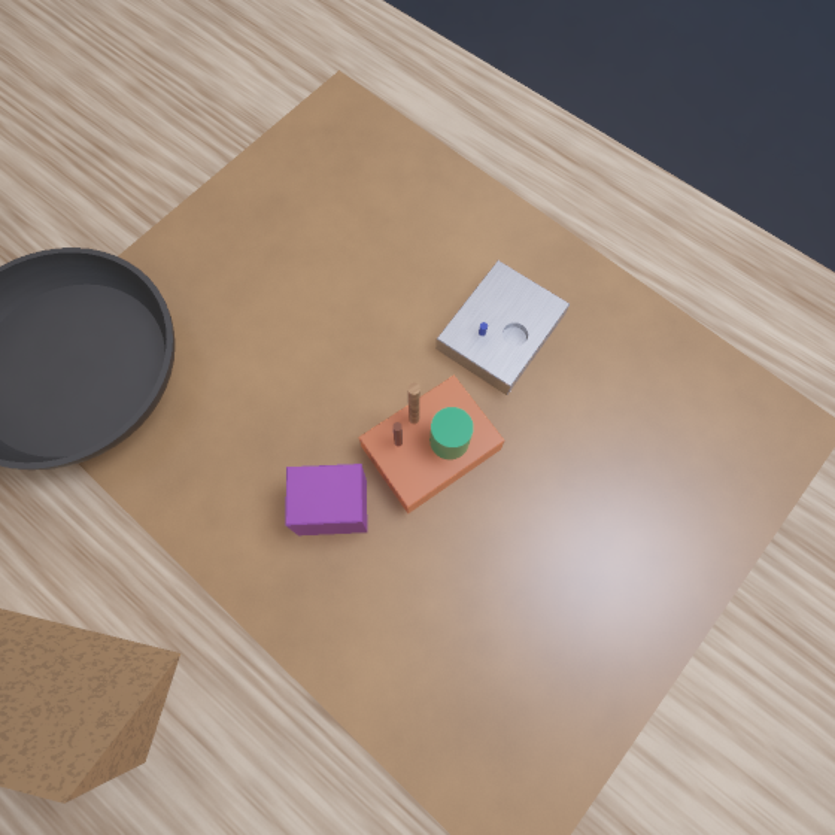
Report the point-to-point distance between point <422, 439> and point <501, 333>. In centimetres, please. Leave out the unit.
7.9
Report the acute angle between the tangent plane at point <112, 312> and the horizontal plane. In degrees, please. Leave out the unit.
0
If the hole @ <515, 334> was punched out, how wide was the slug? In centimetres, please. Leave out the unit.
1.5
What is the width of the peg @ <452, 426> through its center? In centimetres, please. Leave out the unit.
2.1
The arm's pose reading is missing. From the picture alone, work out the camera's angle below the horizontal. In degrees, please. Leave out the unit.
71
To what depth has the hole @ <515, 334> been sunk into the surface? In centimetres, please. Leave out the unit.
0.6
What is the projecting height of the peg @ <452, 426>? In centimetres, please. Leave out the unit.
2.4
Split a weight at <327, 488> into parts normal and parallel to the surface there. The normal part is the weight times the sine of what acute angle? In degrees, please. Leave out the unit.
90
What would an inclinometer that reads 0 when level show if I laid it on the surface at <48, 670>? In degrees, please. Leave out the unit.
56
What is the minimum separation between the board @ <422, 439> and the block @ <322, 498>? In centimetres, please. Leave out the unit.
0.8
